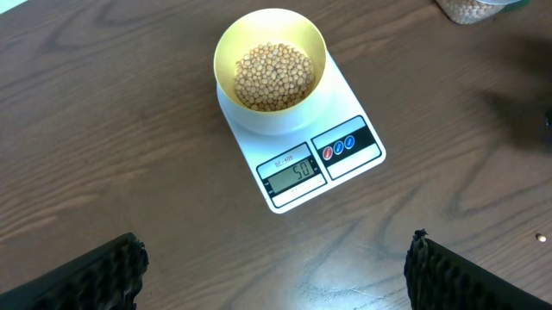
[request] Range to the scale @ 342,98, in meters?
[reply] 0.336
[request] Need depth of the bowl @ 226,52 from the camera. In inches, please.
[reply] 12.2
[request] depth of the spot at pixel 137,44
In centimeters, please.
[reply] 40.4
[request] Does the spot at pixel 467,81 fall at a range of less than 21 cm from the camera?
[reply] No.
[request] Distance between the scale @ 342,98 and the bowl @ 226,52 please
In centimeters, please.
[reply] 14.5
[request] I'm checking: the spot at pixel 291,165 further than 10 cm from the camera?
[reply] Yes.
